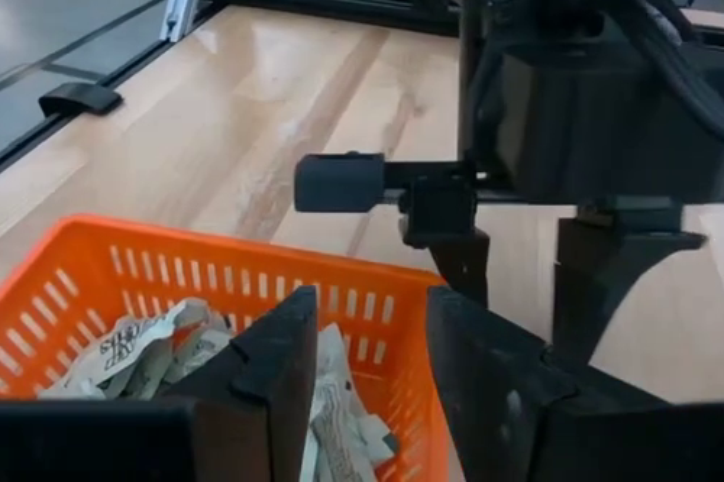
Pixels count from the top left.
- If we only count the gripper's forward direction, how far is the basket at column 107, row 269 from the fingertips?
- ~8.1cm
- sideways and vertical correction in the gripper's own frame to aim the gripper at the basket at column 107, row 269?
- left by 10.1cm, down by 3.0cm
